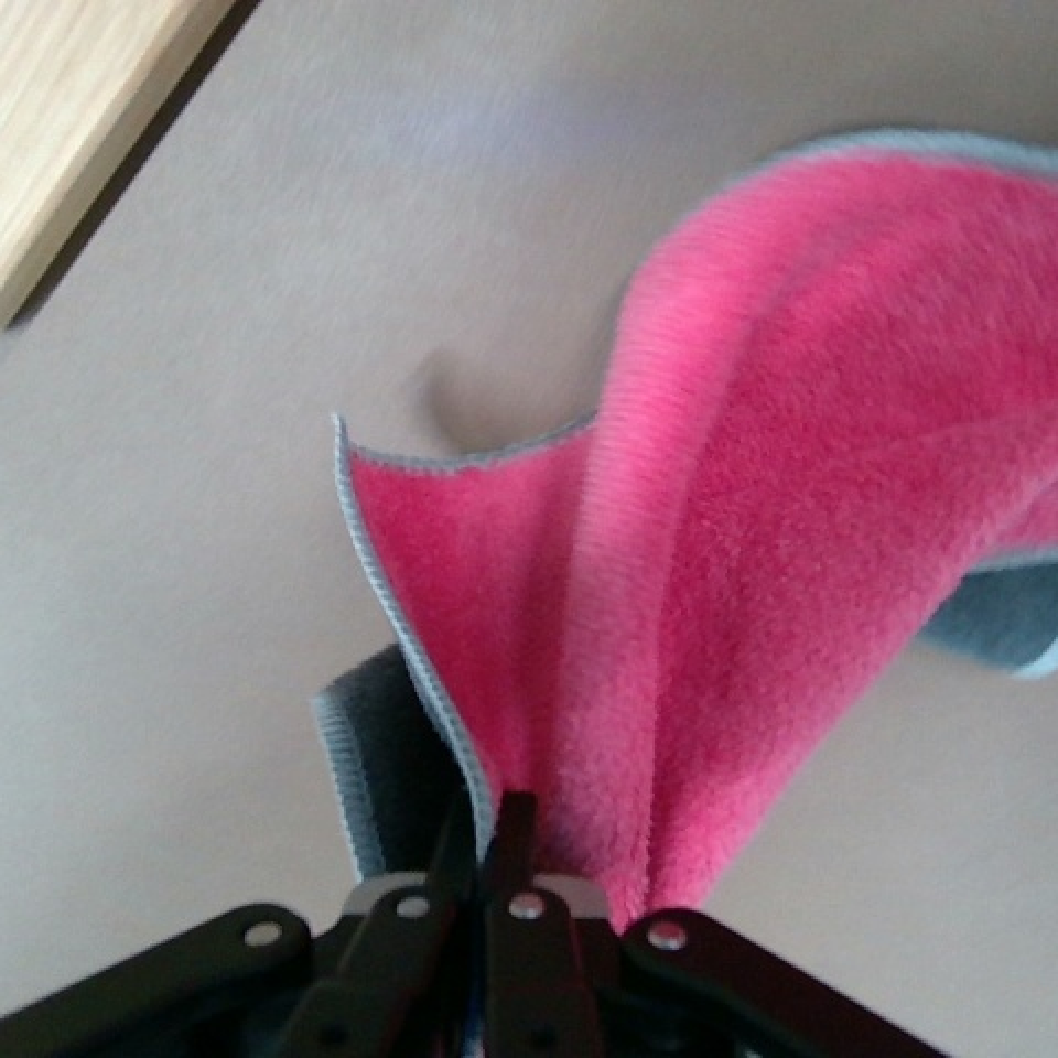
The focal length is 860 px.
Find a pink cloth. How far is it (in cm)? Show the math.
Pixel: (867, 397)
Endpoints: (666, 239), (922, 619)
Size in the image = √((922 − 666)² + (619 − 239)²) = 458 px
Actual size ≈ 9.0 cm
Distance = focal length × actual size / size in the image = 860 × 9.0 / 458 = 16.9 cm
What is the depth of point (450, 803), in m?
0.16
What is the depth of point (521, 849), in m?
0.13
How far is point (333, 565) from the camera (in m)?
0.22
